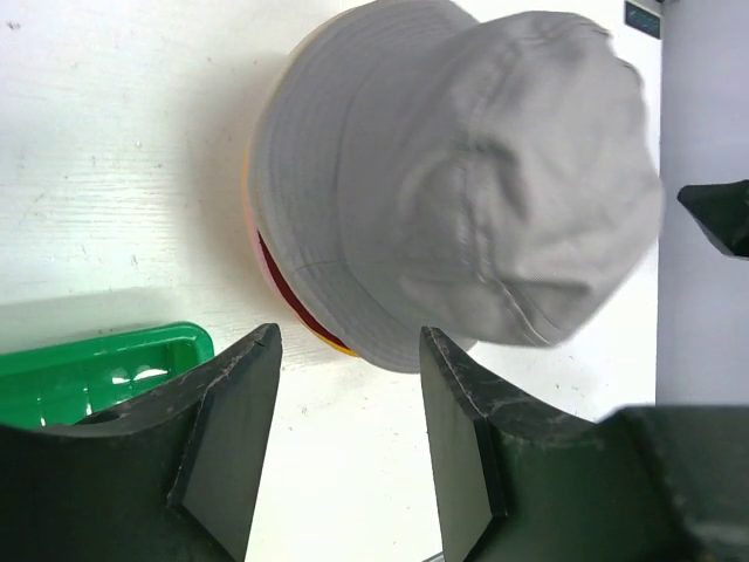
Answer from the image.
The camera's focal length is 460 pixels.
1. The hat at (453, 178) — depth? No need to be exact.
around 19 cm
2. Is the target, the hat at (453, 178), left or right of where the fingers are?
right
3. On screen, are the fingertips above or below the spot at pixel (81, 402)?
above
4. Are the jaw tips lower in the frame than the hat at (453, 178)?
yes
